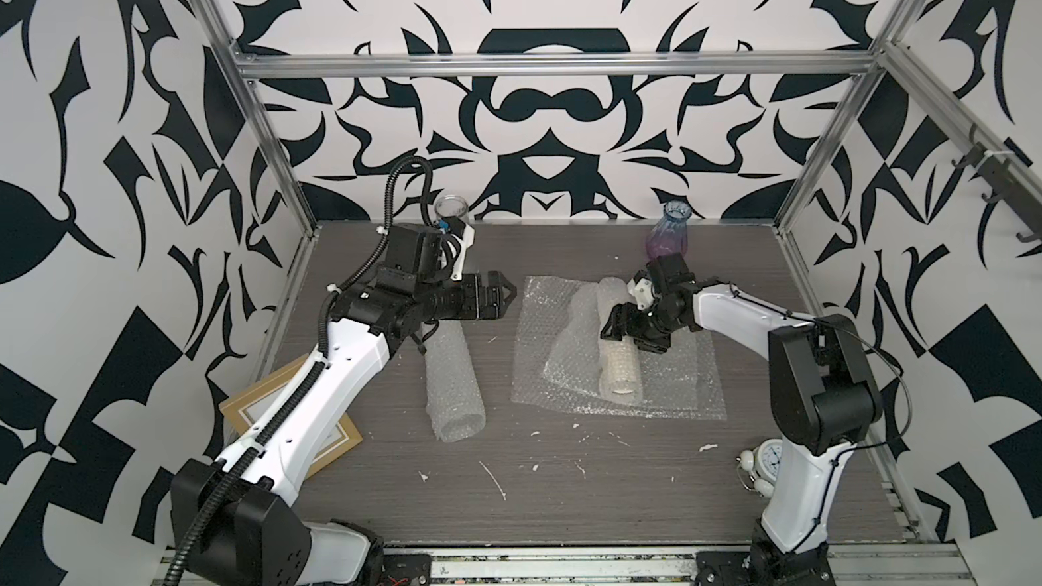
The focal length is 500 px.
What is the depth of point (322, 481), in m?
0.847
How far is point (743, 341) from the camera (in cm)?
64.1
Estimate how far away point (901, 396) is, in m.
0.906
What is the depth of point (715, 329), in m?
0.700
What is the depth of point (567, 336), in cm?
97.6
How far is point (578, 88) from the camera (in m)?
1.013
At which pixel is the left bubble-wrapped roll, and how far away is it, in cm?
(452, 388), 86.2 cm
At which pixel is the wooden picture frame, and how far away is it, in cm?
(343, 439), 86.4 cm
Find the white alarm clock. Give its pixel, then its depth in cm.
(752, 463), 83.0 cm
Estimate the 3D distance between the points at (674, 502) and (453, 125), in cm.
83.5
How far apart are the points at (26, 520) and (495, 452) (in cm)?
60.0
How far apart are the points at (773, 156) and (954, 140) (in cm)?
39.3
